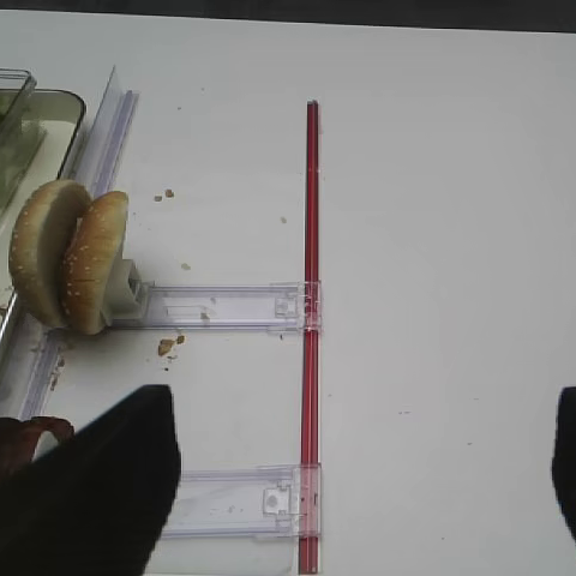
Please estimate how far the red strip at pixel (309, 545) lies ahead of the gripper tips along its pointing axis. Roughly is fine.
around 143 millimetres
Operator question: how far should I jog the arm left/right and up/down to center on the red strip at pixel (309, 545)? Roughly is fine.
left by 30 millimetres; down by 181 millimetres
